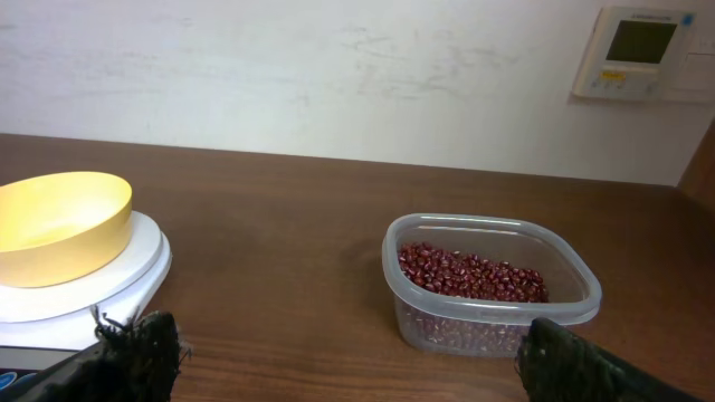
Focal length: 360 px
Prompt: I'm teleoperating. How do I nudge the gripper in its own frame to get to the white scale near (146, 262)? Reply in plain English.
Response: Using the gripper's own axes, the move from the fingertips to the white scale near (146, 262) is 18.1 cm left, 10.8 cm down and 18.8 cm forward.

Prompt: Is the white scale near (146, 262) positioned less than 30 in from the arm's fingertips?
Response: Yes.

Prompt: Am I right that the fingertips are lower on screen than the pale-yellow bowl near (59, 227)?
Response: Yes.

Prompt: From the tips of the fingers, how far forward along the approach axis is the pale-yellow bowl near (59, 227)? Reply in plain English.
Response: Along the gripper's pointing direction, the pale-yellow bowl near (59, 227) lies ahead of the fingertips by 21.4 cm.

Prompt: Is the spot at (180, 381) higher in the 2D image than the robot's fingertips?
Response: No.

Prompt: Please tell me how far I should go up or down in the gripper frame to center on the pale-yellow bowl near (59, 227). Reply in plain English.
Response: The gripper's vertical error to the pale-yellow bowl near (59, 227), expressed in its own frame, is 8.7 cm down.

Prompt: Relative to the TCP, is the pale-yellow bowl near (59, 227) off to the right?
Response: No.

